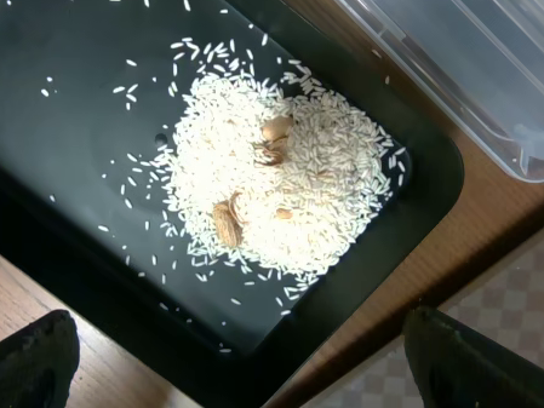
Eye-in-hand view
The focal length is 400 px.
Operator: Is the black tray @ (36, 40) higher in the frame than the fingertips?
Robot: Yes
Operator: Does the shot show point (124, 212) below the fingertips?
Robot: No
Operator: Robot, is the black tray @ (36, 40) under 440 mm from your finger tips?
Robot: Yes
